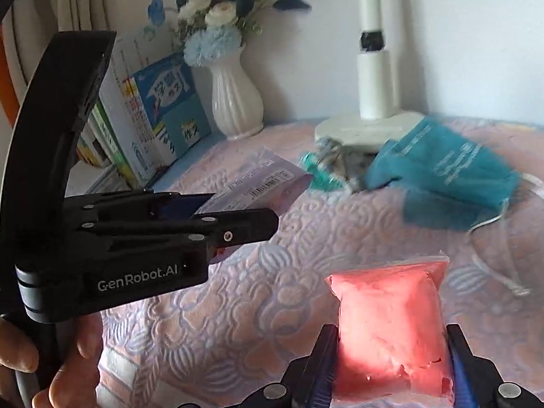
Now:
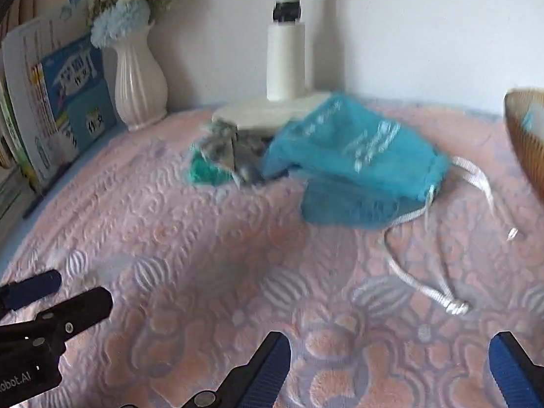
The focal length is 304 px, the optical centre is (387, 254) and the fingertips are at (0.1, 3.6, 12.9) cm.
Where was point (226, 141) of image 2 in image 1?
[338, 156]
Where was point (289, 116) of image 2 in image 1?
[386, 135]
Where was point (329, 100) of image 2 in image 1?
[421, 124]
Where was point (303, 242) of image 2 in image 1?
[406, 238]
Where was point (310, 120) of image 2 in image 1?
[407, 141]
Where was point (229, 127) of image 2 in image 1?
[338, 144]
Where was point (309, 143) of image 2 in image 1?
[406, 160]
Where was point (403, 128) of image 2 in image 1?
[482, 148]
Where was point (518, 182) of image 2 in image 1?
out of view
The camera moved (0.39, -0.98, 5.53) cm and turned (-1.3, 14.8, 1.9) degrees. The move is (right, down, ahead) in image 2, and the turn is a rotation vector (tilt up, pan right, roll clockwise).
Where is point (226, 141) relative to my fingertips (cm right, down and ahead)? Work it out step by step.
Match in image 1: (338, 156)
Lens distortion: too large to triangulate
Estimated depth ≈ 20.1 cm
Right of the camera ≈ -12.5 cm
Down from the camera ≈ -8.8 cm
From the fingertips = (right, down, depth) - fingertips = (-12.5, -8.8, 20.1) - (0.1, 3.6, 12.9) = (-12.6, -12.4, 7.2) cm
Between the fingers? no
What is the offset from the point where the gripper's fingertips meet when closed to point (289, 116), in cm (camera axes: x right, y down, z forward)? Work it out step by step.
Match in image 1: (386, 135)
Lens distortion: too large to triangulate
Estimated depth ≈ 27.8 cm
Right of the camera ≈ -10.0 cm
Down from the camera ≈ -14.2 cm
From the fingertips = (right, down, depth) - fingertips = (-10.0, -14.2, 27.8) - (0.1, 3.6, 12.9) = (-10.1, -17.8, 14.9) cm
Between the fingers? no
